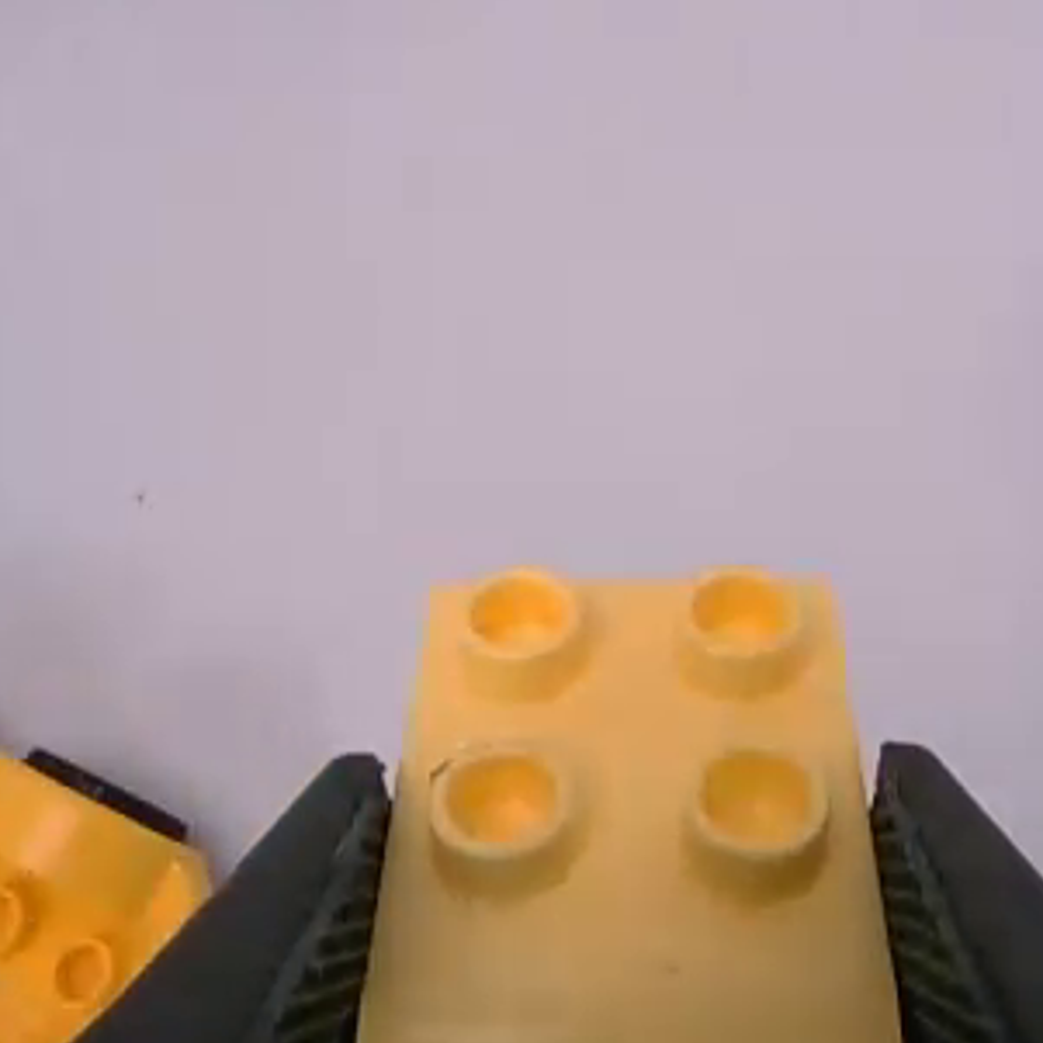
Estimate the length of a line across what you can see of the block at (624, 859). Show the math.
Actual span ≈ 3.1 cm
Opposite edges: (386, 859), (871, 859)
Span in pixels = 871 - 386 = 485 px
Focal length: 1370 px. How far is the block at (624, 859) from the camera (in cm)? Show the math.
Distance = focal length · actual span / span in pixels = 1370 · 3.1 / 485 = 8.8 cm
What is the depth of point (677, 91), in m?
0.276
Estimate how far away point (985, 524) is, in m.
0.221
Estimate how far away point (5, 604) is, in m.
0.236
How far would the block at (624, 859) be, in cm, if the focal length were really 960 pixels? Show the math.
Distance = focal length · actual span / span in pixels = 960 · 3.1 / 485 = 6.1 cm
